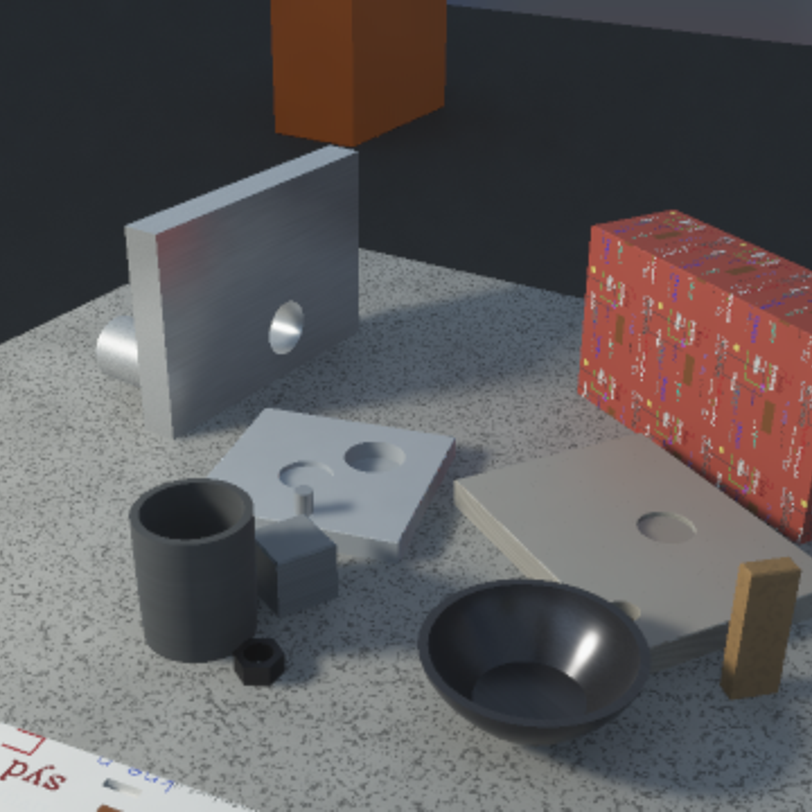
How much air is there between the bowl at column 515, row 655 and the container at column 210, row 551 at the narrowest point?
8 cm
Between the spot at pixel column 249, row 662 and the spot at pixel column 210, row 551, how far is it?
5 cm
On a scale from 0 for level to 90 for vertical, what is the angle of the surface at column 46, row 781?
0°
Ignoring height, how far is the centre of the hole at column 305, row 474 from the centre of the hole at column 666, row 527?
18 cm
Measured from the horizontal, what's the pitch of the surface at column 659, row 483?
0°
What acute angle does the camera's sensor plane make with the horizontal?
62°
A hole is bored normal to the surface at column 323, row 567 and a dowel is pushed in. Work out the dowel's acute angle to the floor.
0°
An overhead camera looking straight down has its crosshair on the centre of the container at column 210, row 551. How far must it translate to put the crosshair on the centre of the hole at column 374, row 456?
15 cm
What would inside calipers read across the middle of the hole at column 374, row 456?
3 cm
